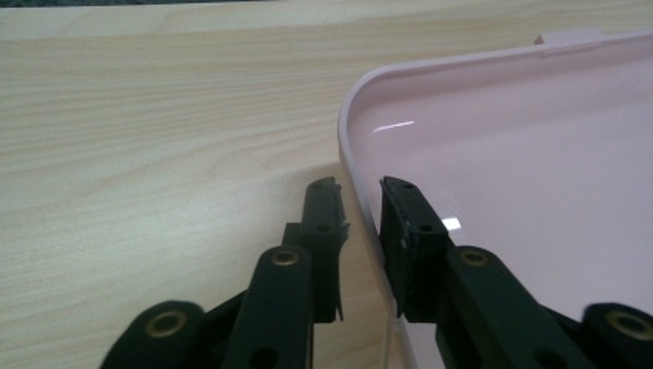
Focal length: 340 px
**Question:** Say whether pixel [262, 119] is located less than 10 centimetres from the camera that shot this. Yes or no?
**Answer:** no

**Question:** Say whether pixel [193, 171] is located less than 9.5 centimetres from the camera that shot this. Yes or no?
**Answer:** no

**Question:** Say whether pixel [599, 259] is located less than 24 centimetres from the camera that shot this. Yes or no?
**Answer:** yes

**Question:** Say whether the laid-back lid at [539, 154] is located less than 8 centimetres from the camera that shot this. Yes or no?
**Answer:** no

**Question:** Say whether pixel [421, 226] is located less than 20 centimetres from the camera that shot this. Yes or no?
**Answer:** yes

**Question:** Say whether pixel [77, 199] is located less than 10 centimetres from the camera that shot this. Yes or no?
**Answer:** no

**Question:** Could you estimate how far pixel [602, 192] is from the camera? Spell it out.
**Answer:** seventeen centimetres

